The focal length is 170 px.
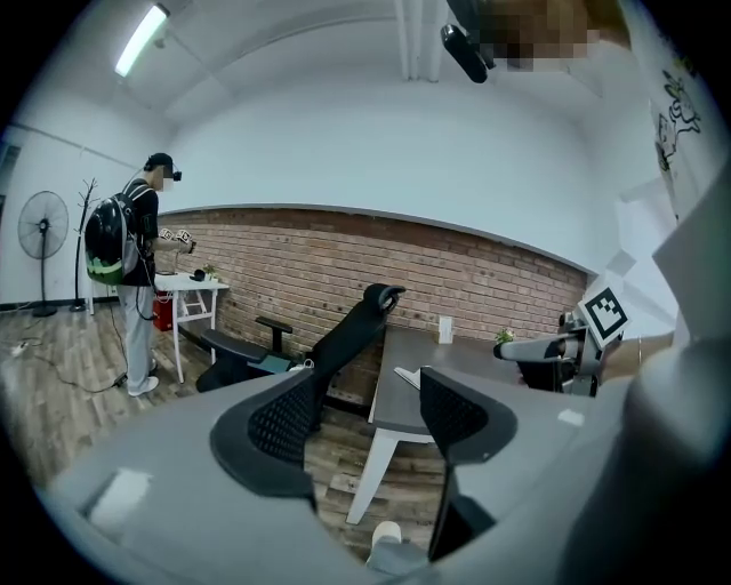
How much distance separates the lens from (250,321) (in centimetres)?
124.6

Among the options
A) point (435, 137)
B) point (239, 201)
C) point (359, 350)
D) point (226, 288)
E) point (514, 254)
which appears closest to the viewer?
point (359, 350)

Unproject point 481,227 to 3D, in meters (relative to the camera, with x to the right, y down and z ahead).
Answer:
(0.651, -0.354, 0.858)

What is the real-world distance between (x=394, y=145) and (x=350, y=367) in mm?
1501

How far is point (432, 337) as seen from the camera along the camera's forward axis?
94.1 centimetres

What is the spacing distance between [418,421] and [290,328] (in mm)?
952

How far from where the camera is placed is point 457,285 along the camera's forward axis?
1.022 m

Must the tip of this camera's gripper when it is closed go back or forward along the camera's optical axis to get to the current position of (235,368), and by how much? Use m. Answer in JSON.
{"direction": "forward", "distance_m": 0.387}

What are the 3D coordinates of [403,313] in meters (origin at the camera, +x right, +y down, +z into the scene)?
(0.226, 0.155, 1.075)

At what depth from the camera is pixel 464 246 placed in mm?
1004

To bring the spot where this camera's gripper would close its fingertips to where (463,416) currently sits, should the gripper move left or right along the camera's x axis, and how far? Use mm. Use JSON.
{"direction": "right", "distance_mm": 29}

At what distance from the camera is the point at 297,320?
1.180 meters

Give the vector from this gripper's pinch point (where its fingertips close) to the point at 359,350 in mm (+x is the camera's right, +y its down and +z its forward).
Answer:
(-41, 175, 514)

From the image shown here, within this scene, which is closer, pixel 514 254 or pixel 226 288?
pixel 514 254

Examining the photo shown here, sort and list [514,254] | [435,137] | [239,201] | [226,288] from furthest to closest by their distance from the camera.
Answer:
[226,288] → [239,201] → [514,254] → [435,137]

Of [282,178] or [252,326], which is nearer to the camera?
[282,178]

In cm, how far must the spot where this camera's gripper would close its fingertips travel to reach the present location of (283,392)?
6.5

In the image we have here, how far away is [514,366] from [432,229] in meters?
0.888

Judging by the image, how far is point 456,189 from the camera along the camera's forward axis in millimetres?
865

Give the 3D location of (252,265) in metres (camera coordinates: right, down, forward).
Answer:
(-0.916, -0.189, 1.220)

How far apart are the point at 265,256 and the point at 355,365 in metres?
1.047

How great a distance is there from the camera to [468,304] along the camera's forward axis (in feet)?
3.334

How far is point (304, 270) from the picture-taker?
115.6cm

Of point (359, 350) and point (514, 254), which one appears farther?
point (514, 254)

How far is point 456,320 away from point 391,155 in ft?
3.674

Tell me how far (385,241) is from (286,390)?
3.528ft

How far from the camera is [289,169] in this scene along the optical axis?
1.012 metres
